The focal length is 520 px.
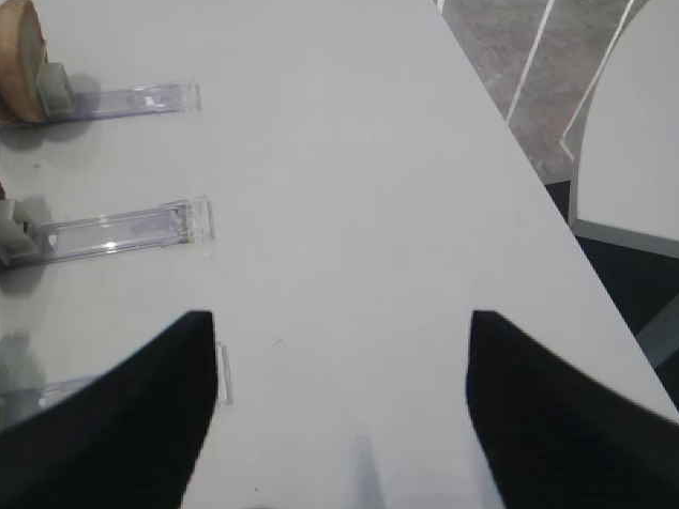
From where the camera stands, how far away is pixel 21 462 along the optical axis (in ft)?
0.20

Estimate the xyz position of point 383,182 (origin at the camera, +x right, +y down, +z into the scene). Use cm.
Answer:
(3.3, -5.4, 39.0)

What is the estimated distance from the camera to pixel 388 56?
482mm

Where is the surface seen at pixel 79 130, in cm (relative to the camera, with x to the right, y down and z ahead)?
(-19.3, -9.2, 39.0)

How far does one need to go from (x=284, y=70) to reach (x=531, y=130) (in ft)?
4.20

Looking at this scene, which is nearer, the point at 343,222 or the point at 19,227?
the point at 19,227

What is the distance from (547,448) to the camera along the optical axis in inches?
3.28

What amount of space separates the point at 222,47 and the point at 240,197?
182 mm

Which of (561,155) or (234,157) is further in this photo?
(561,155)

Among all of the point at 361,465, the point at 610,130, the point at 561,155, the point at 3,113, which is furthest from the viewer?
the point at 561,155

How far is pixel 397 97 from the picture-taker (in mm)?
449

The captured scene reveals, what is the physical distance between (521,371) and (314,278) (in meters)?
0.24

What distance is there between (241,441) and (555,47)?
6.291 feet

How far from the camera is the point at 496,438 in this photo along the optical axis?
10.5 cm

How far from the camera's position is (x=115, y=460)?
0.232 ft

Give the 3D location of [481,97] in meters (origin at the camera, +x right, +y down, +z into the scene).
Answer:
(0.125, -0.138, 0.457)

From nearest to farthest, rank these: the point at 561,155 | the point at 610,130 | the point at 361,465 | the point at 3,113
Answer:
the point at 361,465
the point at 3,113
the point at 610,130
the point at 561,155

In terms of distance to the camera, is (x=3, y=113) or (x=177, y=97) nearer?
(x=3, y=113)

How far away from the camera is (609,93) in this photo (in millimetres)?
445

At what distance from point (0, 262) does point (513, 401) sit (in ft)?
1.02

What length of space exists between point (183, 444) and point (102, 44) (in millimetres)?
451

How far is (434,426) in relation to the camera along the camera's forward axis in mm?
290

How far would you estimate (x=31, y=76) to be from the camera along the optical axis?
34.6cm
